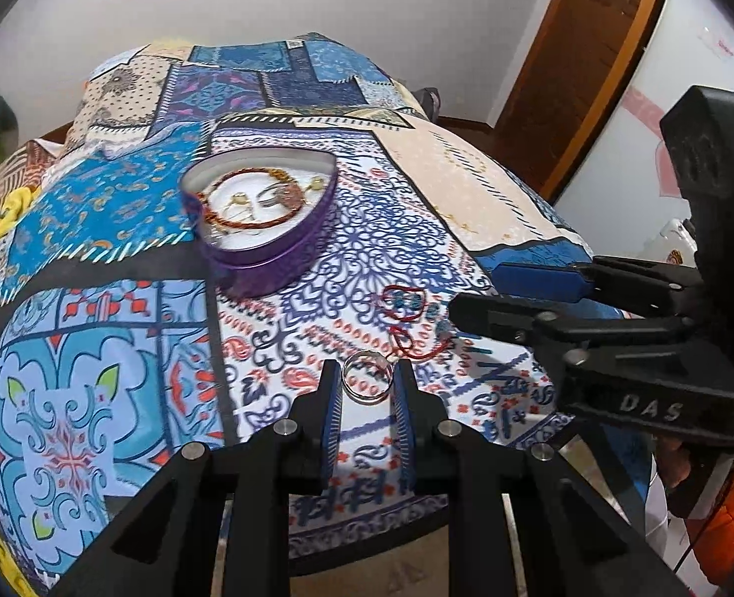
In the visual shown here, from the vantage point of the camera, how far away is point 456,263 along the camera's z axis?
0.633 ft

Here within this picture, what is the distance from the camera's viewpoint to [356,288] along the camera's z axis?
6.53 inches

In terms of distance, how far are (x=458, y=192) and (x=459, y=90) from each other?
190.0 centimetres

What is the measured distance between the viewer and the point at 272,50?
1.871ft

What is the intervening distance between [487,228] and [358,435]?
0.656 ft

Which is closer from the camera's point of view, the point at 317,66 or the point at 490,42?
the point at 317,66

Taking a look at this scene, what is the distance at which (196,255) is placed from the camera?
163mm

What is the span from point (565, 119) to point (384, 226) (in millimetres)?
1846

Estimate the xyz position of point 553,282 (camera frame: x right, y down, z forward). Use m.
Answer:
(0.094, -0.008, 0.134)

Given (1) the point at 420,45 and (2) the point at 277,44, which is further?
(1) the point at 420,45

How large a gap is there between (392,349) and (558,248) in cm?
20.3

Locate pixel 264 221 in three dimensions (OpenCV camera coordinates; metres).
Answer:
(-0.055, -0.041, 0.155)

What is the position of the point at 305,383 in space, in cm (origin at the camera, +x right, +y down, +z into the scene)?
(-2.7, 3.7, 12.9)

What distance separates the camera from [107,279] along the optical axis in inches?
5.10

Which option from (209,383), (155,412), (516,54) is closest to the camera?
(155,412)

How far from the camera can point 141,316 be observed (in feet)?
0.41

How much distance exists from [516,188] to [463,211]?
12.9cm

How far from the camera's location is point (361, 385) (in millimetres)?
133

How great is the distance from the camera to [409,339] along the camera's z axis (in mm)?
152

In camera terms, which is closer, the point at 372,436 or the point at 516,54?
the point at 372,436

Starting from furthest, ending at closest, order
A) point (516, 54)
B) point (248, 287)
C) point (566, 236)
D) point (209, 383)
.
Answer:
point (516, 54)
point (566, 236)
point (248, 287)
point (209, 383)

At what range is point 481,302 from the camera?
0.12m

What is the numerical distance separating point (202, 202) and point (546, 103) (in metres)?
2.05
